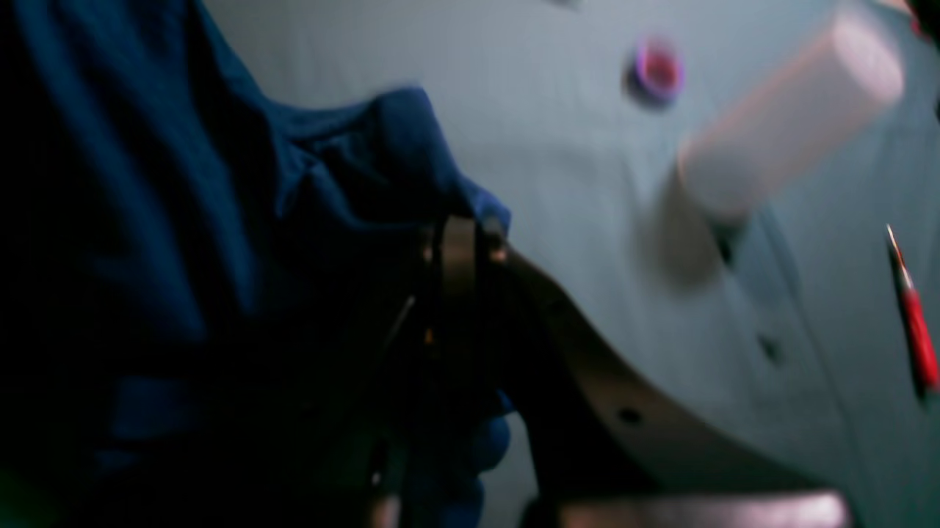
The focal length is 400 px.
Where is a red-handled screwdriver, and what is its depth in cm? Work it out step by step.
Position in the image: (912, 312)
Edge pixels: (892, 229), (932, 391)
Span in pixels = √((932 − 892)² + (391 − 229)²) = 167 px
True span ≈ 15.6 cm
Distance from the camera = focal length × true span ÷ span in pixels = 400 × 15.6 ÷ 167 = 37.4 cm
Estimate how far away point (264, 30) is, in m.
0.33
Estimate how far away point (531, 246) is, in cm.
30.7
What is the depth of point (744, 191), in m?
0.33
